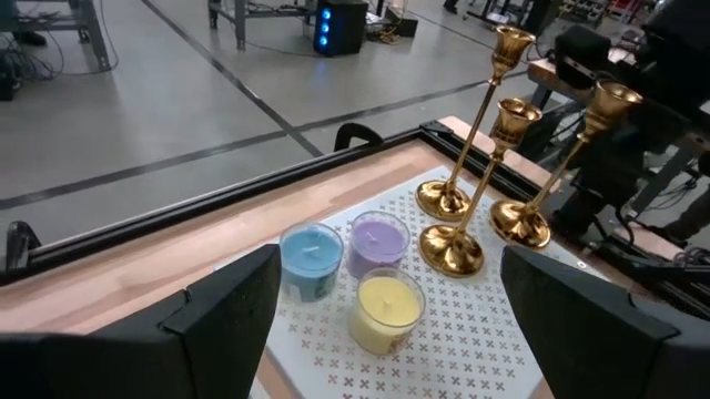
(1) between the surface at (x=572, y=305) and the surface at (x=56, y=58) which is further from camera
(a) the surface at (x=56, y=58)
(b) the surface at (x=572, y=305)
Solution: a
(2) The surface at (x=407, y=20) vs the surface at (x=597, y=319): is the first one nearer the camera?
(a) No
(b) Yes
Solution: a
(3) What's the spatial distance between the surface at (x=115, y=16) and the surface at (x=56, y=58)?
(a) 175 cm
(b) 111 cm
Solution: b
(4) Guess how far the surface at (x=629, y=218) is from the lens.
(a) 73 cm
(b) 43 cm
Solution: a
(5) What is the true 3D distance from the surface at (x=53, y=165) to the surface at (x=597, y=319)?
(a) 231 cm
(b) 116 cm
Solution: a
(6) How far from the camera would you say the surface at (x=53, y=165) is?
(a) 176 cm
(b) 249 cm
Solution: a
(7) What is the distance between the camera and the surface at (x=115, y=16)?
(a) 485 cm
(b) 340 cm
(c) 238 cm
Solution: b
